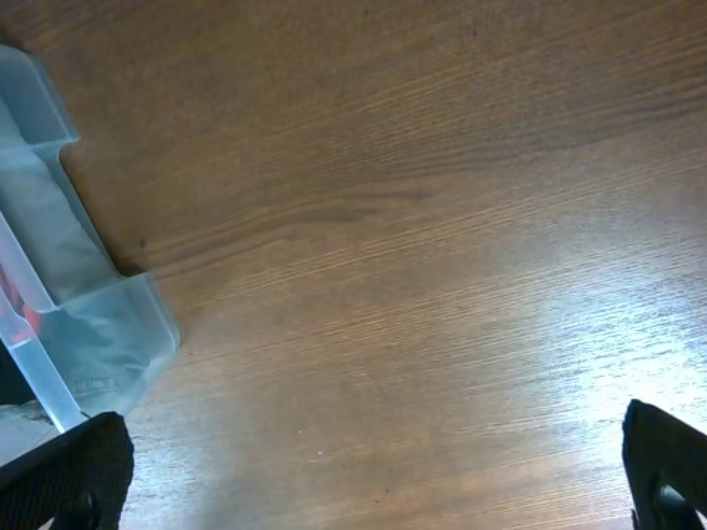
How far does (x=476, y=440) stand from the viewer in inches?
14.43

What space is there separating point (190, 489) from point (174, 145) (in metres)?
0.294

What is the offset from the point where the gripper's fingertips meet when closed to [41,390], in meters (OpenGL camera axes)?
(-0.171, -0.034, -0.166)

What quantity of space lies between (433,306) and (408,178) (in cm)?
9.2

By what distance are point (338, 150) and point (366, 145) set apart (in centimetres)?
1.9

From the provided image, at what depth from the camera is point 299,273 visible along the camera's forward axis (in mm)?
346

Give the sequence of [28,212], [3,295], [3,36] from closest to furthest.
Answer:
[3,295] < [28,212] < [3,36]

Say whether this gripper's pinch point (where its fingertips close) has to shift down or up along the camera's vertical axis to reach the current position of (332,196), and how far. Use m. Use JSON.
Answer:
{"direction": "up", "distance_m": 0.081}

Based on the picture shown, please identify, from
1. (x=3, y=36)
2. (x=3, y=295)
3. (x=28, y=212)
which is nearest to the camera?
(x=3, y=295)

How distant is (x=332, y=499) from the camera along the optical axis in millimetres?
401

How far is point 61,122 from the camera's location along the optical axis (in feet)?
1.101

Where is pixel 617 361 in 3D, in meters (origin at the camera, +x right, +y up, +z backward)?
(0.186, -0.068, -0.334)

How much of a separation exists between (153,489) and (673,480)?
17.58 inches

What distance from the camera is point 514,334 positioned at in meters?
0.338

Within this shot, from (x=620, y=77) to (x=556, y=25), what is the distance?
0.164 ft

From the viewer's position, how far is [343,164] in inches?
12.60

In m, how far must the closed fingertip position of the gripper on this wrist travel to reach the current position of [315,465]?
0.327

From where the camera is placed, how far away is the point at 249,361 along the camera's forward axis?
373 millimetres

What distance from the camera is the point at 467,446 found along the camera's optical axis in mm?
369

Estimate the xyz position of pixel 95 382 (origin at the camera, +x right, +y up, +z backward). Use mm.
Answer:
(-154, -70, -285)

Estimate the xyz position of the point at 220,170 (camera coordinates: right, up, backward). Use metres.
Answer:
(-0.092, 0.066, -0.333)

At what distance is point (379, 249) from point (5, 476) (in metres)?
0.277

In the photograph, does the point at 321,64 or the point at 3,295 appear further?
the point at 321,64

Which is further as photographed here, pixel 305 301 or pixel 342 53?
pixel 305 301

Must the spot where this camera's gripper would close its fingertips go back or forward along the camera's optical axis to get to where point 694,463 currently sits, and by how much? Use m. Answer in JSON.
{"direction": "back", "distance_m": 0.022}

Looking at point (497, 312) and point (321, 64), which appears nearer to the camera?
point (321, 64)

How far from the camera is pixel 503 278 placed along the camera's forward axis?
32.8 centimetres
